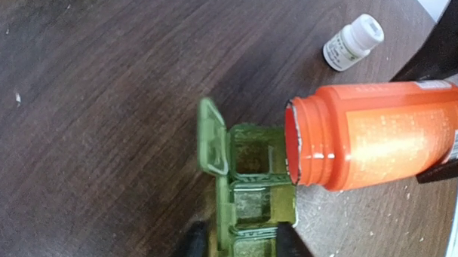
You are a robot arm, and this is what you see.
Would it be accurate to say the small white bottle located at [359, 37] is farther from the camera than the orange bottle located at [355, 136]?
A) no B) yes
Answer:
B
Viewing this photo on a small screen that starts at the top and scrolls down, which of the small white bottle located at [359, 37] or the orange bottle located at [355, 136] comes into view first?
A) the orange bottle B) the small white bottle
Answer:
B
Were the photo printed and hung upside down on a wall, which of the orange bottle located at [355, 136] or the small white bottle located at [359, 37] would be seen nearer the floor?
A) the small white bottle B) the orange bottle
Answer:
A
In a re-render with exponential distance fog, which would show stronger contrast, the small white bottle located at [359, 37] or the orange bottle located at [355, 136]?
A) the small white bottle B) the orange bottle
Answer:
B
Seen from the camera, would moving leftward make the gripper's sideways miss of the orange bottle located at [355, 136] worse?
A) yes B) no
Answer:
A
